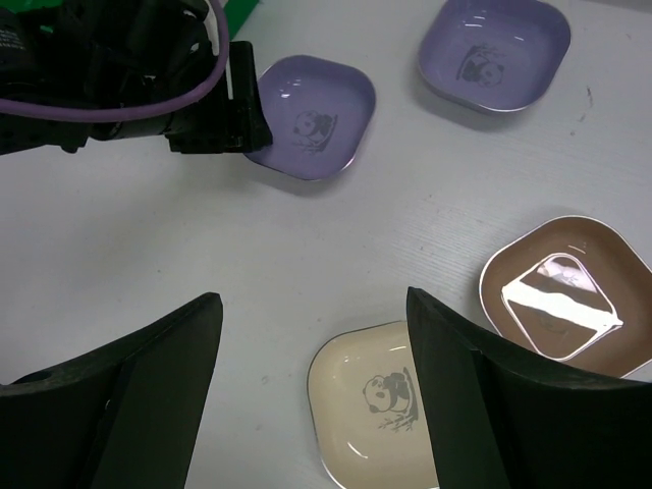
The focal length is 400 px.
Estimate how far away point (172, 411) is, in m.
0.101
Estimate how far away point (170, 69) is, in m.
0.271
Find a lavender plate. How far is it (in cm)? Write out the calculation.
Pixel: (318, 101)
Opposite edges: (295, 176), (325, 61)
Apparent size = sqrt((325 - 295)**2 + (176 - 61)**2) = 119 px
Real size ~ 13.7 cm
Distance = focal length * real size / apparent size = 400 * 13.7 / 119 = 46.1 cm
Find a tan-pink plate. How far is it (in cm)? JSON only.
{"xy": [566, 290], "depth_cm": 38.5}
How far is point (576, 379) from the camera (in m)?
0.066
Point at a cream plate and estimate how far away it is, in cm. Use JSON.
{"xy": [363, 387], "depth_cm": 39.5}
